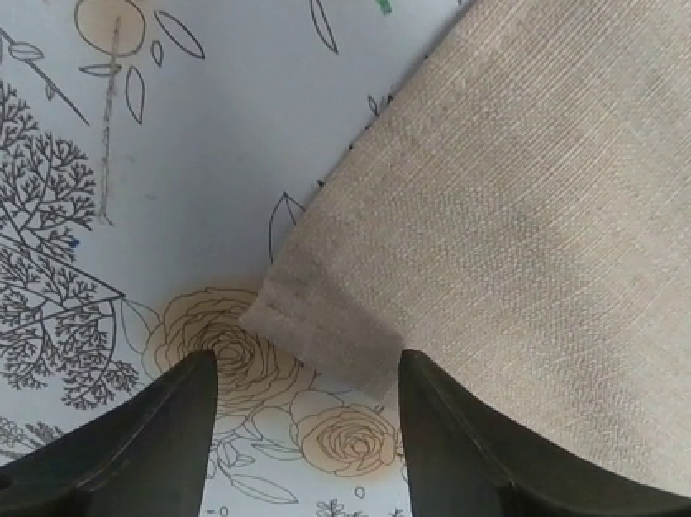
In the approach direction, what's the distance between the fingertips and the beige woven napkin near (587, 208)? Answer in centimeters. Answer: 1.6 cm
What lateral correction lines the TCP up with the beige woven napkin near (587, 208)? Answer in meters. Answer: right: 0.058 m
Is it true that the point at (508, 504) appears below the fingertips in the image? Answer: yes
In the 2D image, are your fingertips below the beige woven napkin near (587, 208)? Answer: yes
